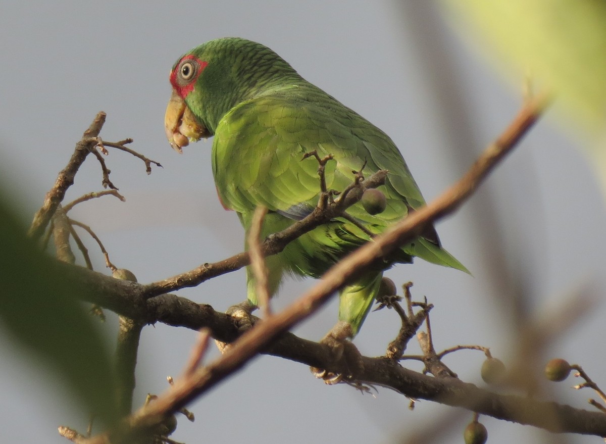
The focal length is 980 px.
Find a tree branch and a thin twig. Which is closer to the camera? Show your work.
Tree branch: at (269, 241), depth ≈ 64.4 cm
Thin twig: at (338, 275), depth ≈ 44.5 cm
Compare the depths: 44.5 < 64.4
Closer to the camera: thin twig
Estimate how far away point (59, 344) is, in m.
0.38
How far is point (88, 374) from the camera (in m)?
0.38
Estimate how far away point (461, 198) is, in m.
0.41
